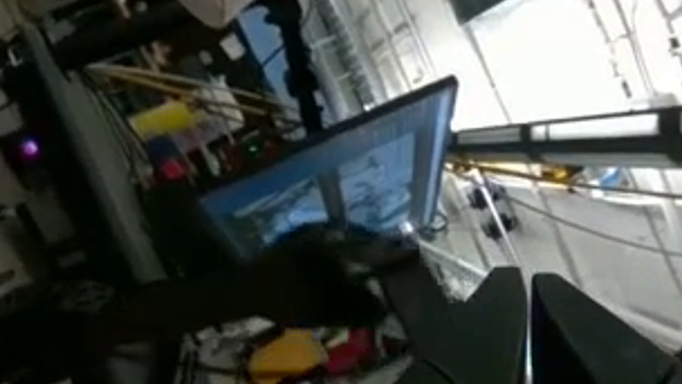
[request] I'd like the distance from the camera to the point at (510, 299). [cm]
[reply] 9.3 cm
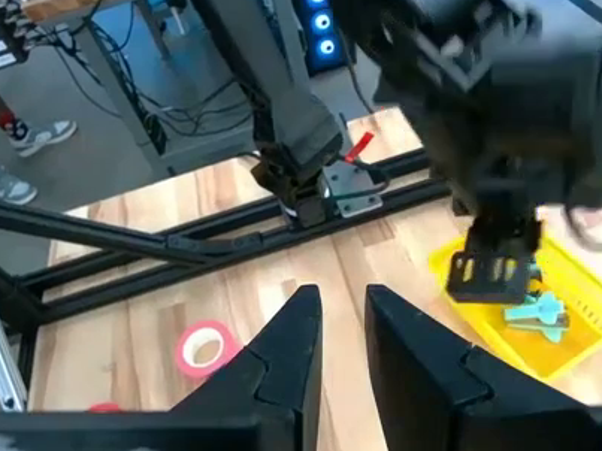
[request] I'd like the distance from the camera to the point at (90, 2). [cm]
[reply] 128.3 cm
